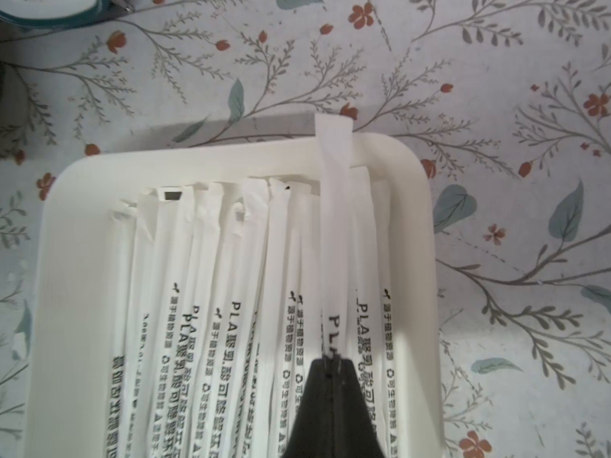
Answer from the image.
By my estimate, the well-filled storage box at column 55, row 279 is 6.0 in from the camera.
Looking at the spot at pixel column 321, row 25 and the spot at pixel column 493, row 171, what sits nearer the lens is the spot at pixel column 493, row 171.
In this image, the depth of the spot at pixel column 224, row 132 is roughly 7.1 in.
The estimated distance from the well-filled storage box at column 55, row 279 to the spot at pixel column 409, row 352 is 7.3 in.
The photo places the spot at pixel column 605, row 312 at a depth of 4.9 in.
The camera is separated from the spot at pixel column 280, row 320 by 5.9 in.
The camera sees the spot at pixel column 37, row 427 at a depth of 5.7 in.
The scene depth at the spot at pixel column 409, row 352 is 5.5 in.
